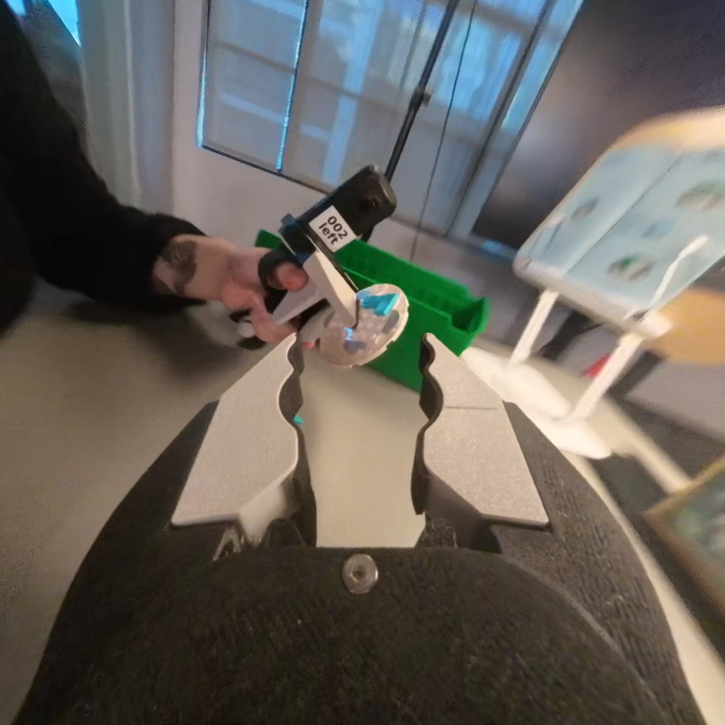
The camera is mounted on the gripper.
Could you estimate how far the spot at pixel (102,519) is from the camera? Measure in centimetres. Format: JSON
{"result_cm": 15.6}
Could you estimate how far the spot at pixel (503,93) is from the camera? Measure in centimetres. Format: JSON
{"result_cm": 216.6}
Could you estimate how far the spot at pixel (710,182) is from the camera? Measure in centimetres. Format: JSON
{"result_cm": 31.2}
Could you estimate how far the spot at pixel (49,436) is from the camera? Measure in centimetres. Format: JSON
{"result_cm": 18.2}
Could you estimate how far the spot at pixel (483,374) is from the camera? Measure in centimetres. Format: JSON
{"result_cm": 47.0}
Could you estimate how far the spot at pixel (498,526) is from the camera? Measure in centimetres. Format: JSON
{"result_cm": 6.1}
